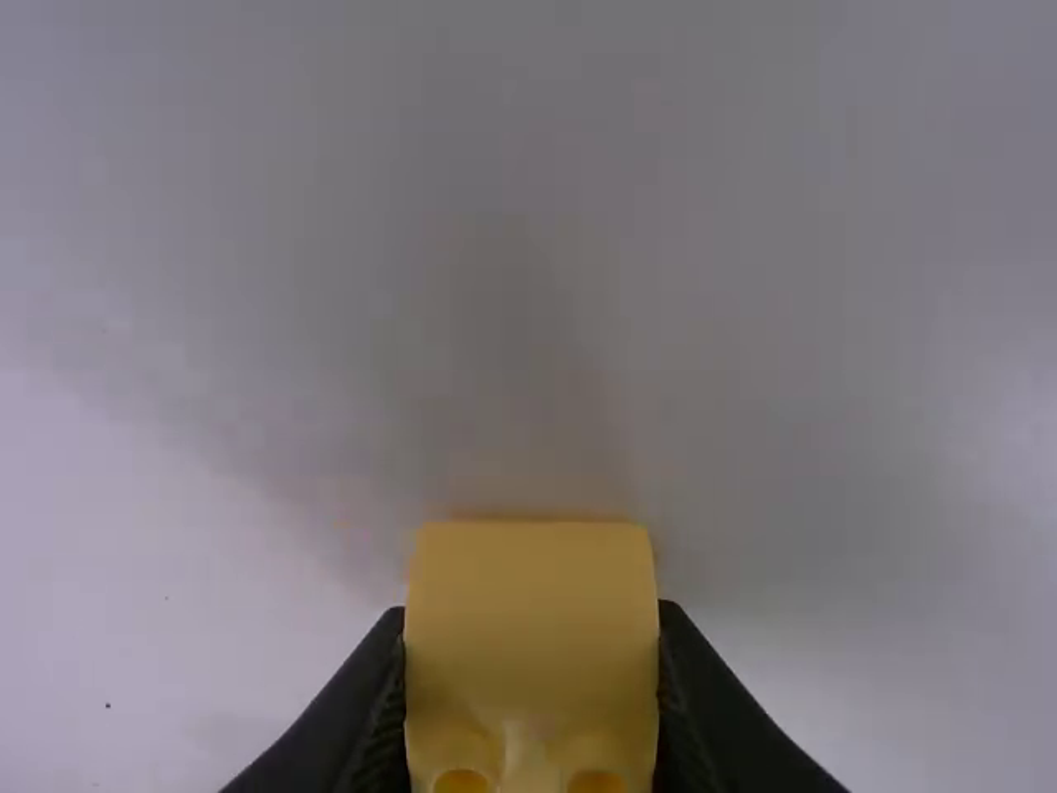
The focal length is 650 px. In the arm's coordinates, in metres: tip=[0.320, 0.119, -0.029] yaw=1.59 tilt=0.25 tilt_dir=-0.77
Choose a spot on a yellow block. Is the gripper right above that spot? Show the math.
Yellow block: at (529, 635)
Where the gripper would land: (535, 641)
Offset right in the picture ≈ 0.000 m
Offset up in the picture ≈ 0.012 m
Picture right, in the arm's axes = (cos(yaw), sin(yaw)) = (cos(1.59), sin(1.59)) = (-0.019, 1.000)
Picture up, in the arm's axes = (-sin(yaw), cos(yaw)) = (-1.000, -0.019)
Move = offset right · picture right + offset up · picture up = 0.000 · (-0.019, 1.000) + 0.012 · (-1.000, -0.019) = (-0.012, 0.000) m
Target = tip + move = (0.320, 0.119) + (-0.012, 0.000) = (0.308, 0.119) m
Distance to move = √((-0.012)² + 0.000²) = 0.012 m
Lined up (within 0.02 m)? 0.012 < 0.02, so yes
